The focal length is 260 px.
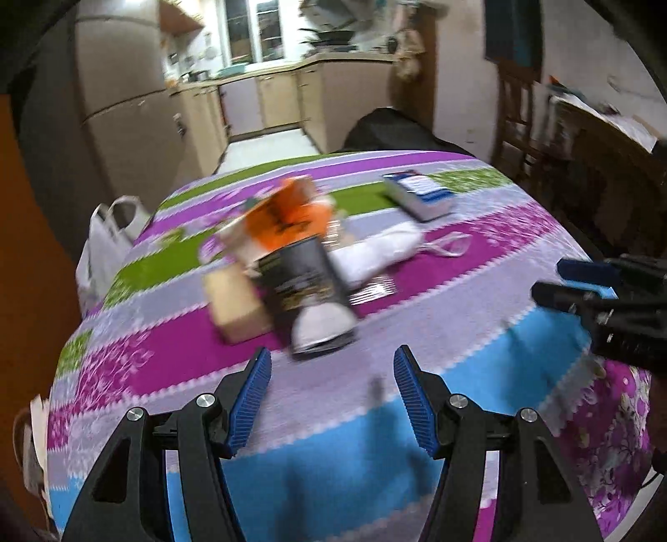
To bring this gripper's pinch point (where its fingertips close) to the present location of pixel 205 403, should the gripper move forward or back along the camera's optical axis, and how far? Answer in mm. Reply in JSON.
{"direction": "back", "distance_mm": 60}

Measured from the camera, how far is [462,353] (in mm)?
149

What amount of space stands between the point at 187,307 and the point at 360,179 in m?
0.255

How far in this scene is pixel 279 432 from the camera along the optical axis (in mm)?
125

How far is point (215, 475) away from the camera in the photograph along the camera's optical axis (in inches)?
1.77

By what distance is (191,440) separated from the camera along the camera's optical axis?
0.178 ft

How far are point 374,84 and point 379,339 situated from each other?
160.2cm

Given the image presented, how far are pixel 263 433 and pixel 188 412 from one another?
0.074 metres

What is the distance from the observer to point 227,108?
7.179ft

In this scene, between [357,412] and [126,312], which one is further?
[126,312]

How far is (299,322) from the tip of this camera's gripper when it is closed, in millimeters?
28

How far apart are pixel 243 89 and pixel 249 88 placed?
6.1 cm

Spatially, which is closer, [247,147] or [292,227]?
[292,227]

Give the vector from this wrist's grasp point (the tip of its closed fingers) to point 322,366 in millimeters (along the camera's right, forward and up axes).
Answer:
(-6, 21, -16)

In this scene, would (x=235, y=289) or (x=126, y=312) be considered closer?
(x=235, y=289)

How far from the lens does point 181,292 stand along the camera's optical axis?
19.9cm

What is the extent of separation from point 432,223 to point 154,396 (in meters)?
0.289

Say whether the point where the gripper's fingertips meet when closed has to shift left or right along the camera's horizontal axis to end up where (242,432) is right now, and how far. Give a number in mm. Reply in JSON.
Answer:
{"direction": "left", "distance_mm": 30}

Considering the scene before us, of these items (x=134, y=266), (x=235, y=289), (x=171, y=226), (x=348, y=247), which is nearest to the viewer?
(x=235, y=289)

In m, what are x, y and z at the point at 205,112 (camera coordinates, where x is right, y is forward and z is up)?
(-0.953, 1.431, 1.283)

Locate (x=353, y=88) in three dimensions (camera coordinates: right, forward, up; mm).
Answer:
(122, 1184, 1143)

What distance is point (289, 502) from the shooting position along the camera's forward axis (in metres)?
0.097

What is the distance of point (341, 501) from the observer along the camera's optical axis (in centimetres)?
9.6

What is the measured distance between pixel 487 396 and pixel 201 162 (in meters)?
1.789

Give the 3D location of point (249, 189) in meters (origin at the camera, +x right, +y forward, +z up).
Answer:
(-0.114, 0.321, 0.129)

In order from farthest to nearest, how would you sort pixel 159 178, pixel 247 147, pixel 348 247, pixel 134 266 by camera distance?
pixel 247 147, pixel 159 178, pixel 134 266, pixel 348 247

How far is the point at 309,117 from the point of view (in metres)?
1.788
